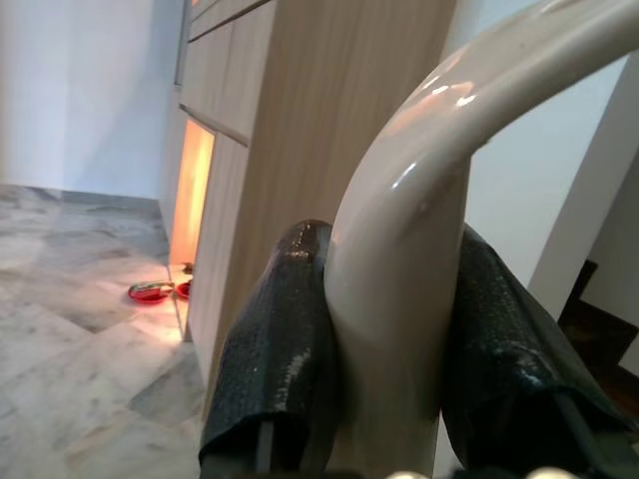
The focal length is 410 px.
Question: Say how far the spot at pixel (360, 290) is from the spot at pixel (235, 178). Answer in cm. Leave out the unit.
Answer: 94.9

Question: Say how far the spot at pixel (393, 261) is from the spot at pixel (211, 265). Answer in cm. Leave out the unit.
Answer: 113.3

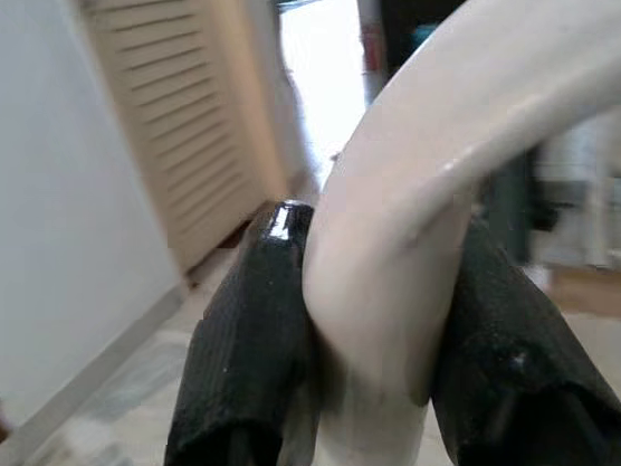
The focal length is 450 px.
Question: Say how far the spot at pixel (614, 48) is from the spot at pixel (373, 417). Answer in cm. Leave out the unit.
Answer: 6.3

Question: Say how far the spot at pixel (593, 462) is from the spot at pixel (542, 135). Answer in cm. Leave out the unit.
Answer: 5.3

